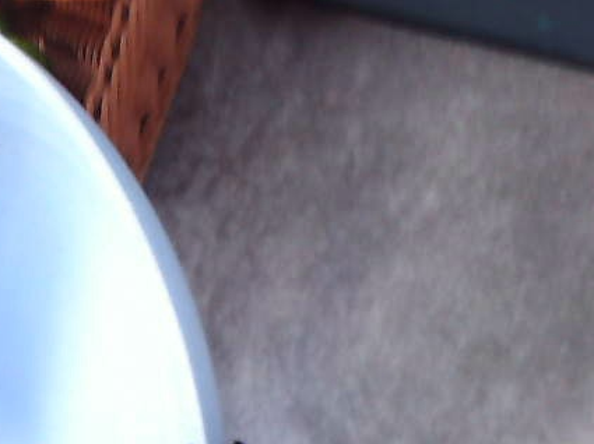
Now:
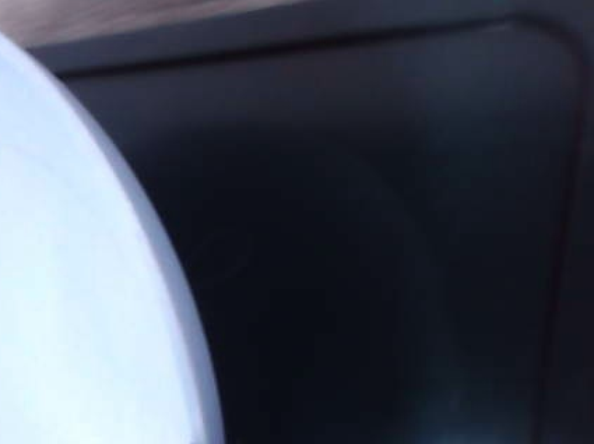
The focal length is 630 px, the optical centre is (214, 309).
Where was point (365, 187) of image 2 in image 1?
out of view
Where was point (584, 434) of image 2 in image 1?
out of view
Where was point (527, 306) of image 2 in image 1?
out of view
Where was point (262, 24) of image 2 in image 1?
out of view
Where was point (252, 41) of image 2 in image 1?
out of view
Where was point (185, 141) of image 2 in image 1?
out of view
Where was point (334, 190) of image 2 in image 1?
out of view
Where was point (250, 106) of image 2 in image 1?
out of view
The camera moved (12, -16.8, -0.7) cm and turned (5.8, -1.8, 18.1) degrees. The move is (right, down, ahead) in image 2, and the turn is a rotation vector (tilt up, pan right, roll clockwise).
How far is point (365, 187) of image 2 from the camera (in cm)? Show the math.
Same point in image 1: out of view, so can't triangulate
Depth by eye ~ 14.7 cm
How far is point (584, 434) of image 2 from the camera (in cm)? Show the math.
Same point in image 1: out of view, so can't triangulate
Depth by eye ~ 12.1 cm
